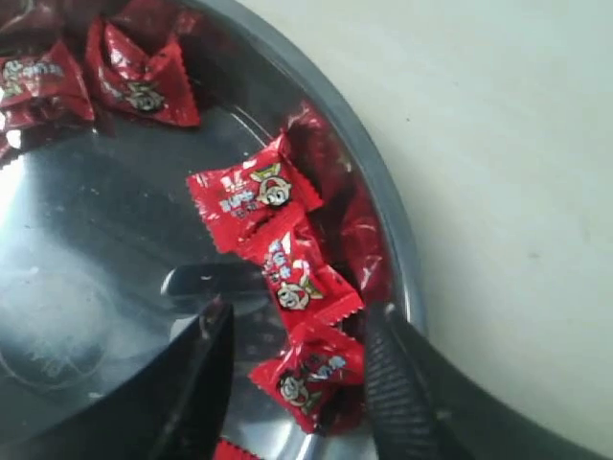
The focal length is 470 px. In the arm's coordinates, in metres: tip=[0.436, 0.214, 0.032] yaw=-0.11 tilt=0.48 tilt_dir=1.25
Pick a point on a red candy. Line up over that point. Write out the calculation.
Red candy: pixel (311, 375)
Going straight down, the gripper lands at: (290, 318)
Error right in the image ~ 0.007 m
Error up in the image ~ -0.017 m
Image right, in the arm's axes = (cos(yaw), sin(yaw)) = (cos(-0.11), sin(-0.11)) = (0.994, -0.110)
Image up, in the arm's axes = (-sin(yaw), cos(yaw)) = (0.110, 0.994)
Move = error right * image right + error up * image up = 0.007 * (0.994, -0.110) + (-0.017) * (0.110, 0.994) = (0.005, -0.018) m
Goal = tip + move = (0.436, 0.214) + (0.005, -0.018) = (0.441, 0.196) m
Length of the move = sqrt(0.005**2 + (-0.018)**2) = 0.019 m
Lined up before the move (within 0.02 m)? 0.019 < 0.02, so yes
